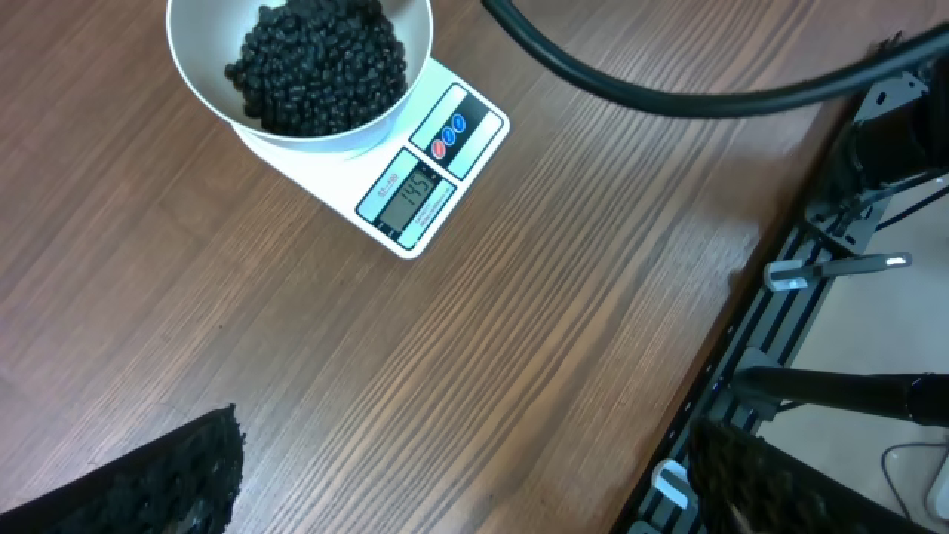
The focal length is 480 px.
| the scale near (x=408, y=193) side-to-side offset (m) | left by 0.05 |
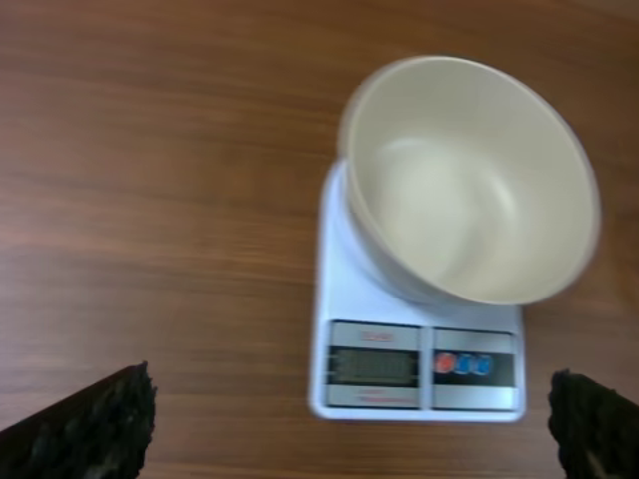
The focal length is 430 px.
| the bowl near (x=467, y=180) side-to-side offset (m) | right by 0.08 |
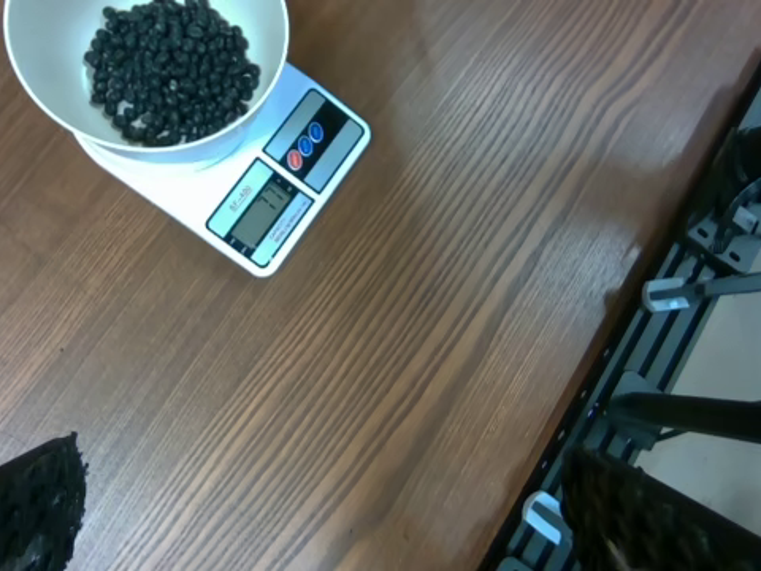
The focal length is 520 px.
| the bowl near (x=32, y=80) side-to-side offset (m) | left by 0.18 |
